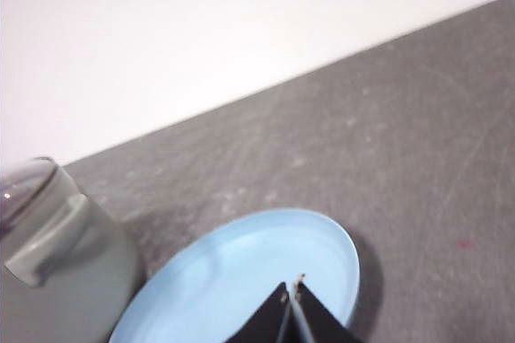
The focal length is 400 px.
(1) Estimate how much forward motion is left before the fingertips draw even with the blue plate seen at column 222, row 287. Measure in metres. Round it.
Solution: 0.18
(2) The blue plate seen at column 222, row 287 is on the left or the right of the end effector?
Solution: left
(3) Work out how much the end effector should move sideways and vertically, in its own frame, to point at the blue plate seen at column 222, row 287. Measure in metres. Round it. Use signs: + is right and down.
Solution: (-0.06, 0.11)
